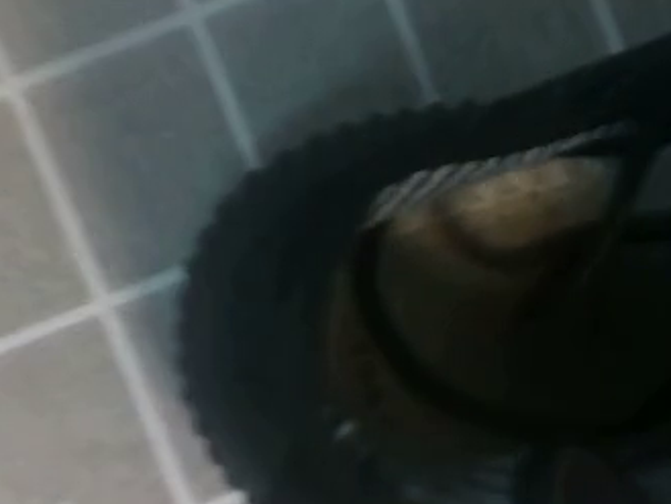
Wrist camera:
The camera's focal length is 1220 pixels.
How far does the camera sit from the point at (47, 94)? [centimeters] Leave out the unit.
25.2
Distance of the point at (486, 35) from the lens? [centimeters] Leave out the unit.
24.9
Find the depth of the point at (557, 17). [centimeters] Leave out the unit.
24.9
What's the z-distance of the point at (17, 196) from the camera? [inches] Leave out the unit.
10.0
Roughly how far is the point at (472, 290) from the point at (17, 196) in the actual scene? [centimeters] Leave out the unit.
9.5
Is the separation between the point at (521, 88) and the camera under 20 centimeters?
no
